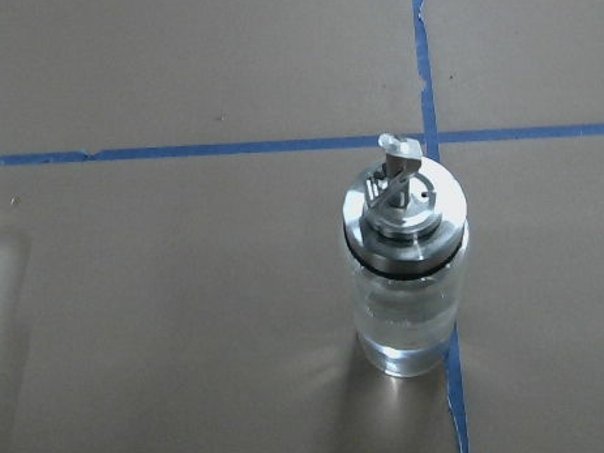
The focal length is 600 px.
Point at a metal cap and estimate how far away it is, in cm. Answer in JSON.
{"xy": [405, 209], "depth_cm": 22.6}
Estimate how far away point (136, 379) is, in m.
0.373
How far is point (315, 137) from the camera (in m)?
0.463
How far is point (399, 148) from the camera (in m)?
0.215
